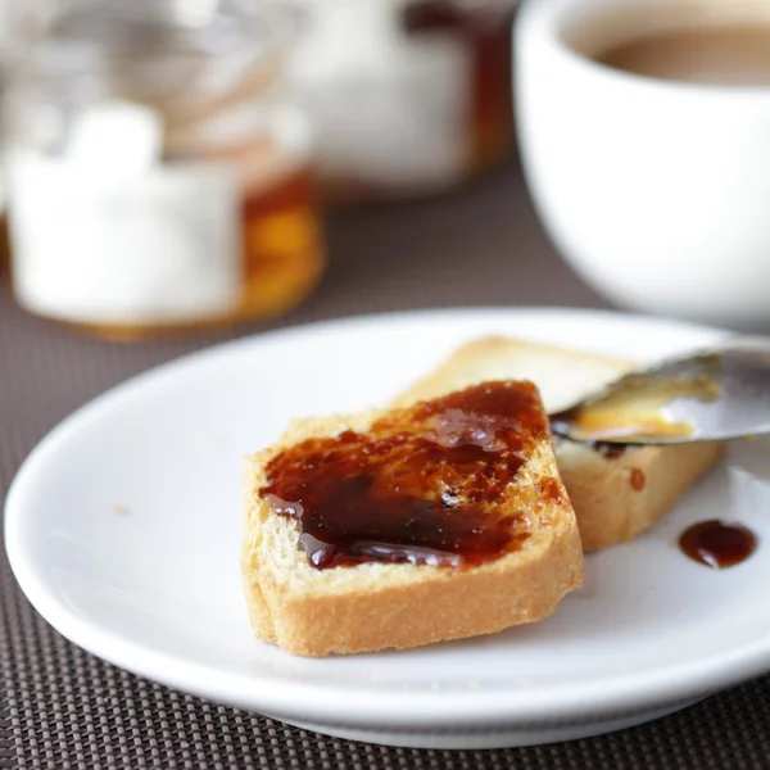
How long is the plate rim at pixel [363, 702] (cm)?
15

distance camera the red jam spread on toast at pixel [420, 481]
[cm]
46

